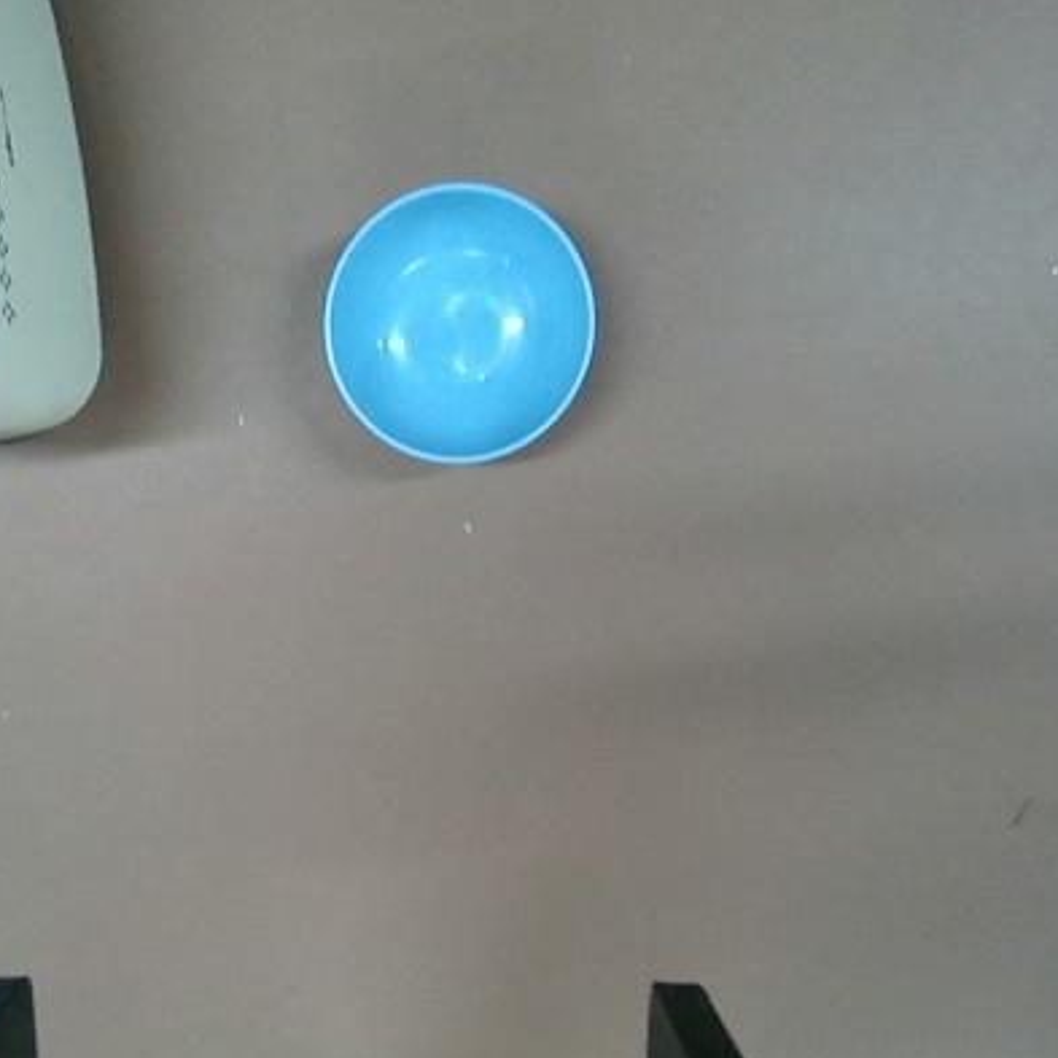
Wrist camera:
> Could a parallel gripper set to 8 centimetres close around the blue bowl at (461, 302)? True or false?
false
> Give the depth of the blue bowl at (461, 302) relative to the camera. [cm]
~55.4 centimetres
